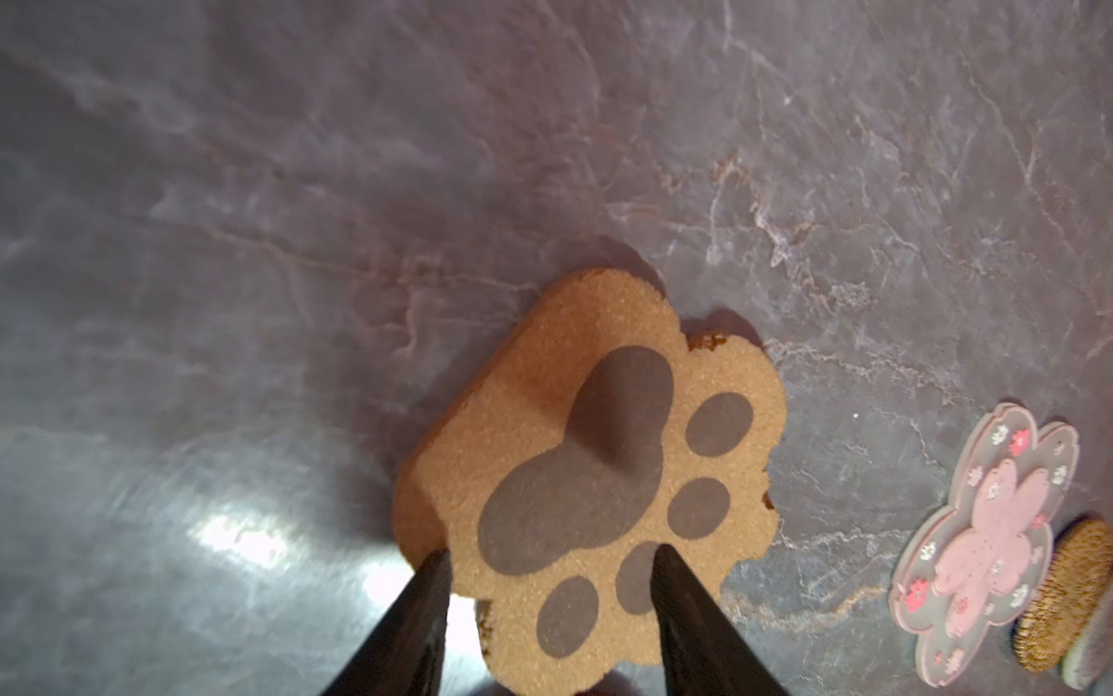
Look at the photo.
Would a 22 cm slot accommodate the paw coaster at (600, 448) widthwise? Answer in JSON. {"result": true}
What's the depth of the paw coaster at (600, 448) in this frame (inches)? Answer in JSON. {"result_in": 4.2}
